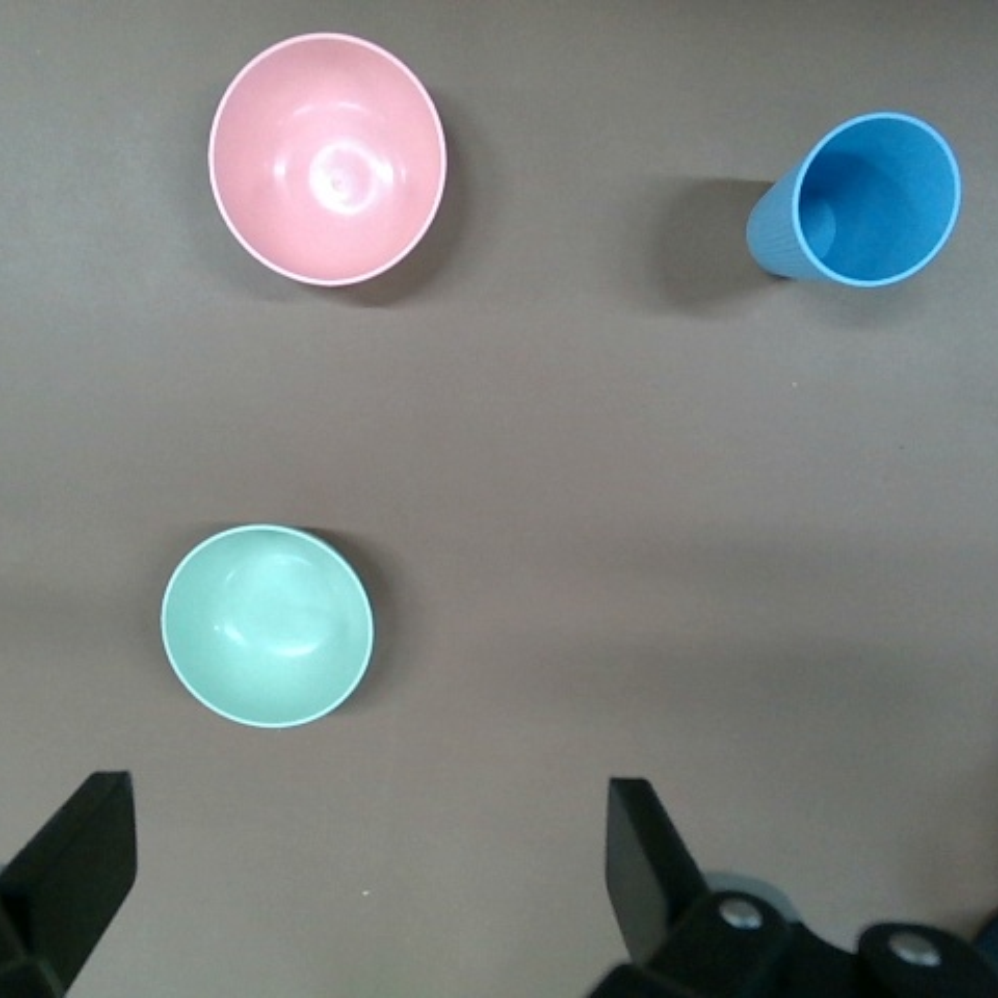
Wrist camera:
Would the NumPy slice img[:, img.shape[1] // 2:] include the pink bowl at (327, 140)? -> No.
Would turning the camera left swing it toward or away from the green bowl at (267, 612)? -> Toward.
